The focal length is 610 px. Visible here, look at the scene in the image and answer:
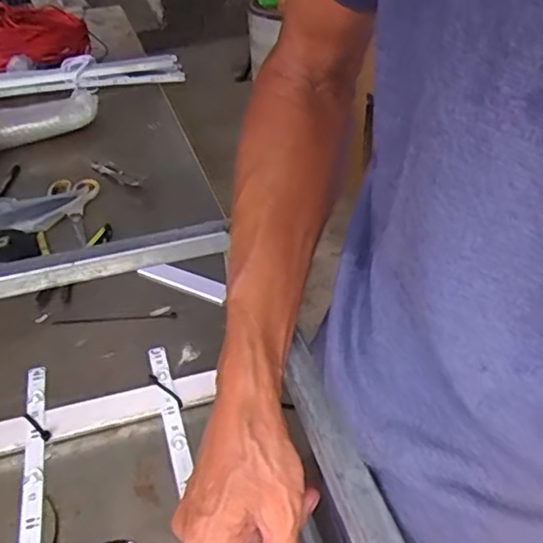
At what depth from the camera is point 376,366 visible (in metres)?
0.322

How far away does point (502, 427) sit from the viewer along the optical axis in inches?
10.22

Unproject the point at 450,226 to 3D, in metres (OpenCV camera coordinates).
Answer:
(0.071, -0.018, 0.242)

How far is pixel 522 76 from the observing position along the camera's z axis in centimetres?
20.2

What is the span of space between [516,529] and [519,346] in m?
0.078

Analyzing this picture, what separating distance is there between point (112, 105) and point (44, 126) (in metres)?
0.163

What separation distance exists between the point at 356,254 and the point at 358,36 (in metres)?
0.144

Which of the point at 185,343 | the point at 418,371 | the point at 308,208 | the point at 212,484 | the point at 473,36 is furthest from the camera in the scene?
the point at 185,343

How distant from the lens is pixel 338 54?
39.9cm

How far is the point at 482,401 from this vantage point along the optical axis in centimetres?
26.4

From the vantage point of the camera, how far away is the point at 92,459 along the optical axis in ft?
1.913

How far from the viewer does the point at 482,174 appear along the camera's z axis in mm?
224

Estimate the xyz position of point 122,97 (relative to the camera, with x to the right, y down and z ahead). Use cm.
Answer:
(-29.4, -34.3, 120.6)

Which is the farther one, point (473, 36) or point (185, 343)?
point (185, 343)

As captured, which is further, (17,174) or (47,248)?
(17,174)

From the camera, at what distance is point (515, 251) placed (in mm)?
237

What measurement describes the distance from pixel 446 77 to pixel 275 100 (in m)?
0.214

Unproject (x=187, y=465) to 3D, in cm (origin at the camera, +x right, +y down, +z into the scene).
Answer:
(-6.2, 14.1, 44.3)

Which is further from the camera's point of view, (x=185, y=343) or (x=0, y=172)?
(x=0, y=172)

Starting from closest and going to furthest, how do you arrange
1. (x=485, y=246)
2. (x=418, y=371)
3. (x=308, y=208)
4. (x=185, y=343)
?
(x=485, y=246) < (x=418, y=371) < (x=308, y=208) < (x=185, y=343)

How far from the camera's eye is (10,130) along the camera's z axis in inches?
40.61

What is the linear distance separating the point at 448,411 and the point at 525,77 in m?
0.156

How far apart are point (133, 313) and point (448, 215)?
553mm
